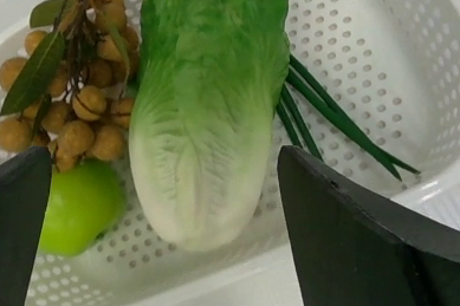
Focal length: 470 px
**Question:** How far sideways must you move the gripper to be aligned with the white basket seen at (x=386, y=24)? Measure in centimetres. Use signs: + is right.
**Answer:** 16.2

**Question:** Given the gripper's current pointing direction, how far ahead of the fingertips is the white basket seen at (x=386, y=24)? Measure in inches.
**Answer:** 7.1

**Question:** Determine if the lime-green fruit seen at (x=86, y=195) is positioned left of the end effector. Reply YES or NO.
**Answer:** YES

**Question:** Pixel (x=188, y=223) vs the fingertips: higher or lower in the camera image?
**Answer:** lower

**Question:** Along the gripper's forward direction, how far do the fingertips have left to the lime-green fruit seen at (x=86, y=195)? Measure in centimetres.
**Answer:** 7.4

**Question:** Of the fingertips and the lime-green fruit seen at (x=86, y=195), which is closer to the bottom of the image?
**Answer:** the lime-green fruit seen at (x=86, y=195)

